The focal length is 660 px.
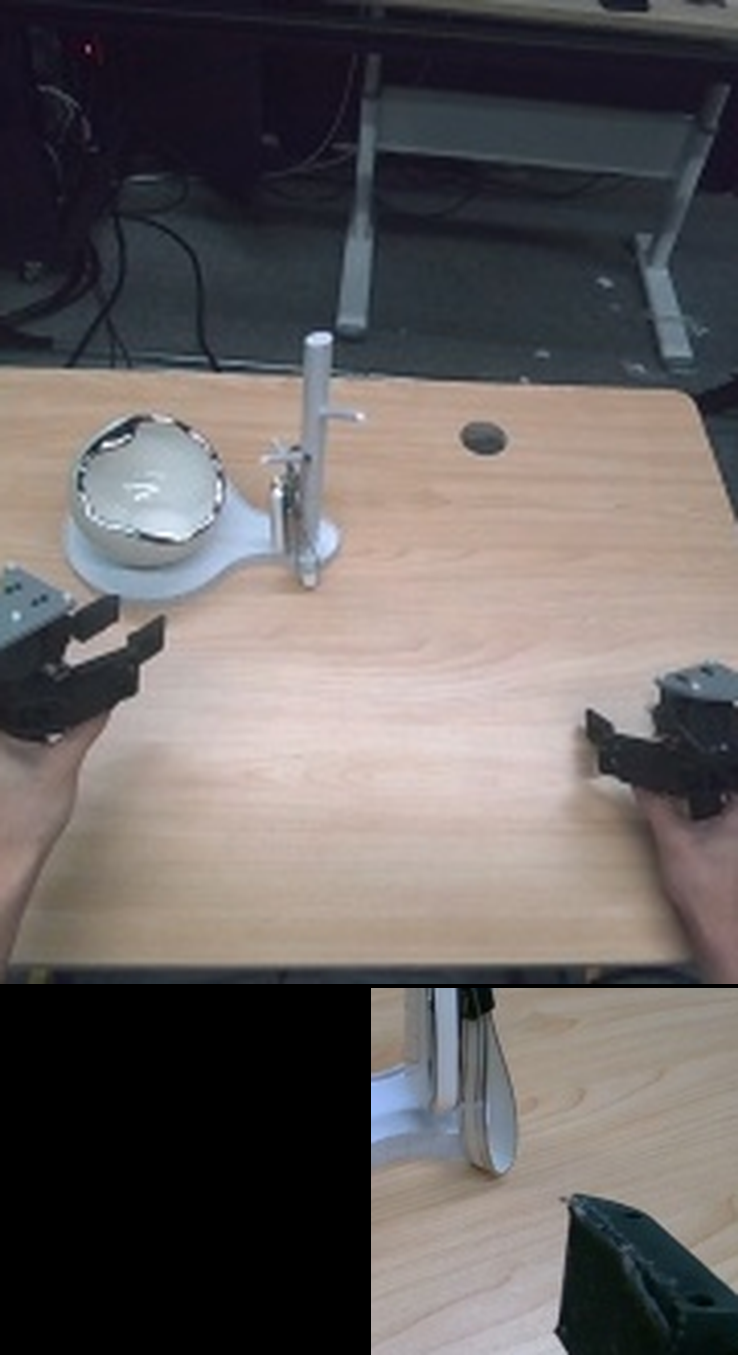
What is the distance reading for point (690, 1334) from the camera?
0.078m

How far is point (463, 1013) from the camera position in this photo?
0.849 ft

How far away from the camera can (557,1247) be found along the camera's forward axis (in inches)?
11.27

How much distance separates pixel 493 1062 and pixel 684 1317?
0.209m

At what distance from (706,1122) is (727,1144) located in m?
0.018

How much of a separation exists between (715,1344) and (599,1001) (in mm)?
414

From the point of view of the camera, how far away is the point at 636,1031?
45.2 centimetres

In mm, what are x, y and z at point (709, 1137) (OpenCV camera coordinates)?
(78, -17, 383)

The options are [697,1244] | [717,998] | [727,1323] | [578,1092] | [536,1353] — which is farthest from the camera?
[717,998]

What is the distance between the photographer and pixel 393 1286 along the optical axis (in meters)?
0.242

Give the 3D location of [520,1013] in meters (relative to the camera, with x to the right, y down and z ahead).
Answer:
(-0.023, -0.099, 0.430)

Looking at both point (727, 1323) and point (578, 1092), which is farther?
point (578, 1092)

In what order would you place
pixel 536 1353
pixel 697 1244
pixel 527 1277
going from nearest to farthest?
pixel 536 1353, pixel 527 1277, pixel 697 1244

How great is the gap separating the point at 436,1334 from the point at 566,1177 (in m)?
0.116

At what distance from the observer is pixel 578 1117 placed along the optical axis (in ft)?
1.191

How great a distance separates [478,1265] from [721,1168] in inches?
6.10

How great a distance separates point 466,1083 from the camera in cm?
27.5

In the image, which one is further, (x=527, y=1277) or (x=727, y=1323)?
(x=527, y=1277)

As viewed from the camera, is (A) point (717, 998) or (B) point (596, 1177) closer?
(B) point (596, 1177)

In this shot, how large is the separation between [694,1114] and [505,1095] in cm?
14.5

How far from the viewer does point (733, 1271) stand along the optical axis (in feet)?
1.017

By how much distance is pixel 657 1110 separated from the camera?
39.0 cm

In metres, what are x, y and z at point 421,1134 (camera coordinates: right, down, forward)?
(-0.060, -0.017, 0.294)
